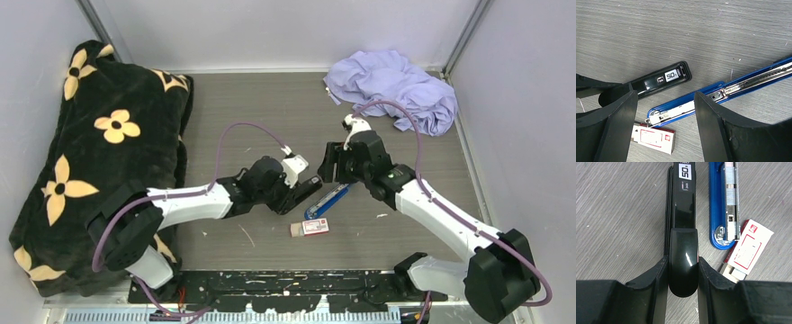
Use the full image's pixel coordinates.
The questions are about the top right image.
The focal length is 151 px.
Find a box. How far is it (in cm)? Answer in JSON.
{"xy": [656, 138], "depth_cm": 27.2}
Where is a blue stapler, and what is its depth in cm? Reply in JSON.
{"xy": [719, 94], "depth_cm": 21.8}
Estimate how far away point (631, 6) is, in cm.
29.2
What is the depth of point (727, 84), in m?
0.216
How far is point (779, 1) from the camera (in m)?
0.209
